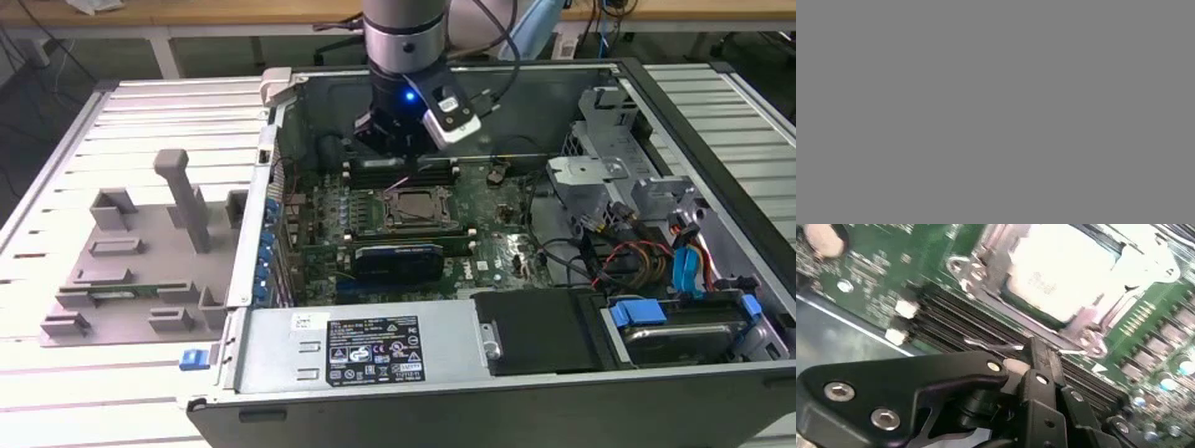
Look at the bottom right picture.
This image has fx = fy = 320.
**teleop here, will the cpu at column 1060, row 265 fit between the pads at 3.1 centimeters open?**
no

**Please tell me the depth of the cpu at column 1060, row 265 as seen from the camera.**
Looking through the camera, the cpu at column 1060, row 265 is about 15.8 centimeters away.

